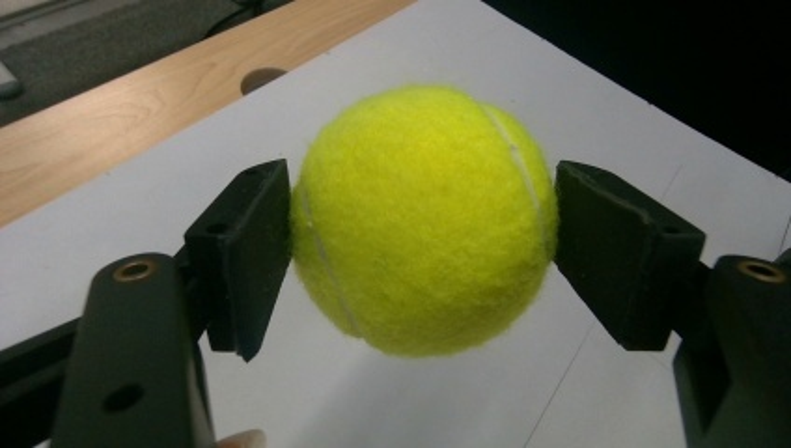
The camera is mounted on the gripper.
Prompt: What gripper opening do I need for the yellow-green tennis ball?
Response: 0.053 metres

